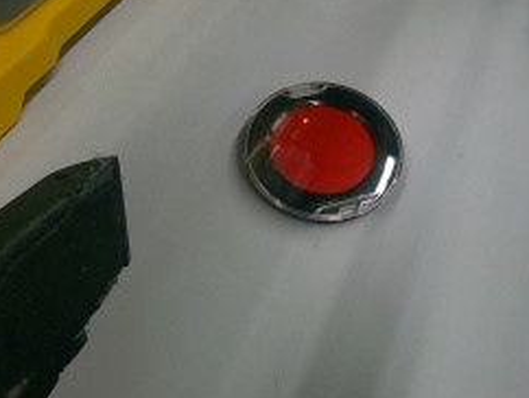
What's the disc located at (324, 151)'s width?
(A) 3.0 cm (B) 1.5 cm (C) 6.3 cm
C

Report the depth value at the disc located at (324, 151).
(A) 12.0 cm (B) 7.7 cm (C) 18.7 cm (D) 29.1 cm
C

